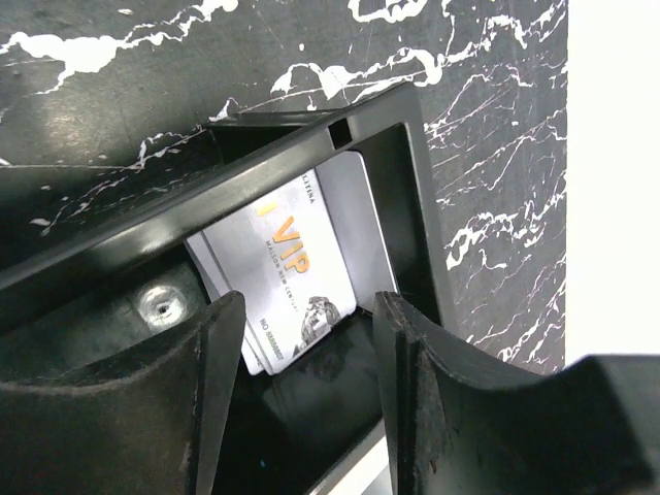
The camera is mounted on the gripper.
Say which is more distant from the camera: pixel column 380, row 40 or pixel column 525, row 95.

pixel column 525, row 95

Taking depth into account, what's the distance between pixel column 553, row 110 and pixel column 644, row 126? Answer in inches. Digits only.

3.1

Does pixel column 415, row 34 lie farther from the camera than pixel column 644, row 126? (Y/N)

N

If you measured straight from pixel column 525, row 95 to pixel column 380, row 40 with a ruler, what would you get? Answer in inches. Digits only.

6.3

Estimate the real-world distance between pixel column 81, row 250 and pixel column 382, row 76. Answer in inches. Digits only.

7.3

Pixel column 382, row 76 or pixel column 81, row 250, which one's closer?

pixel column 81, row 250

